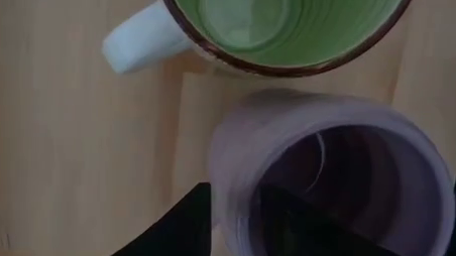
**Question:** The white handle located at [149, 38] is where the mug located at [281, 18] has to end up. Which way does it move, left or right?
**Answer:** Left

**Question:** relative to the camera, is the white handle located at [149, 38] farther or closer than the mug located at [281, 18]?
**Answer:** Closer

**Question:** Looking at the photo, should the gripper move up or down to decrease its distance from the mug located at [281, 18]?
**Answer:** Up

